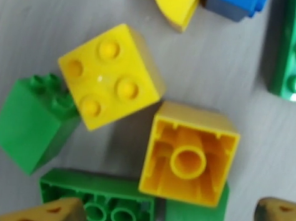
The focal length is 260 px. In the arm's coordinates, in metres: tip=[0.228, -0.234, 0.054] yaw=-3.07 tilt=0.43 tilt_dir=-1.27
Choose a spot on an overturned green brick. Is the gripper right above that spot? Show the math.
Overturned green brick: at (98, 206)
Spot straight below the gripper: (172, 208)
Gap right in the image: about -0.039 m
Gap up in the image: about -0.015 m
Image right, in the arm's axes = (cos(yaw), sin(yaw)) = (cos(-3.07), sin(-3.07)) = (-0.997, -0.072)
Image up, in the arm's axes = (-sin(yaw), cos(yaw)) = (0.072, -0.997)
Move = gap right * image right + gap up * image up = -0.039 * (-0.997, -0.072) + (-0.015) * (0.072, -0.997) = (0.038, 0.018) m
Goal = tip + move = (0.228, -0.234) + (0.038, 0.018) = (0.266, -0.216) m
Distance to move = sqrt(0.038^2 + 0.018^2) = 0.042 m
Lined up (within 0.02 m)? 0.042 >= 0.02, so no
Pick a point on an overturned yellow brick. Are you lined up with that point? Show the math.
Overturned yellow brick: at (188, 155)
Spot straight below the gripper: (172, 208)
Gap right in the image: about 0.006 m
Gap up in the image: about 0.020 m
Image right, in the arm's axes = (cos(yaw), sin(yaw)) = (cos(-3.07), sin(-3.07)) = (-0.997, -0.072)
Image up, in the arm's axes = (-sin(yaw), cos(yaw)) = (0.072, -0.997)
Move = gap right * image right + gap up * image up = 0.006 * (-0.997, -0.072) + 0.020 * (0.072, -0.997) = (-0.005, -0.020) m
Goal = tip + move = (0.228, -0.234) + (-0.005, -0.020) = (0.223, -0.254) m
Distance to move = sqrt((-0.005)^2 + (-0.020)^2) = 0.021 m
Lined up (within 0.02 m)? 0.021 >= 0.02, so no
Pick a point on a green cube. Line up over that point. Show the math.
Green cube: at (33, 121)
Spot straight below the gripper: (172, 208)
Gap right in the image: about -0.065 m
Gap up in the image: about 0.031 m
Image right, in the arm's axes = (cos(yaw), sin(yaw)) = (cos(-3.07), sin(-3.07)) = (-0.997, -0.072)
Image up, in the arm's axes = (-sin(yaw), cos(yaw)) = (0.072, -0.997)
Move = gap right * image right + gap up * image up = -0.065 * (-0.997, -0.072) + 0.031 * (0.072, -0.997) = (0.067, -0.026) m
Goal = tip + move = (0.228, -0.234) + (0.067, -0.026) = (0.295, -0.260) m
Distance to move = sqrt(0.067^2 + (-0.026)^2) = 0.072 m
Lined up before moving (within 0.02 m)? 0.072 >= 0.02, so no
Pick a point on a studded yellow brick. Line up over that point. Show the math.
Studded yellow brick: at (110, 76)
Spot straight below the gripper: (172, 208)
Gap right in the image: about -0.023 m
Gap up in the image: about 0.052 m
Image right, in the arm's axes = (cos(yaw), sin(yaw)) = (cos(-3.07), sin(-3.07)) = (-0.997, -0.072)
Image up, in the arm's axes = (-sin(yaw), cos(yaw)) = (0.072, -0.997)
Move = gap right * image right + gap up * image up = -0.023 * (-0.997, -0.072) + 0.052 * (0.072, -0.997) = (0.027, -0.050) m
Goal = tip + move = (0.228, -0.234) + (0.027, -0.050) = (0.255, -0.284) m
Distance to move = sqrt(0.027^2 + (-0.050)^2) = 0.057 m
Lined up before moving (within 0.02 m)? 0.057 >= 0.02, so no
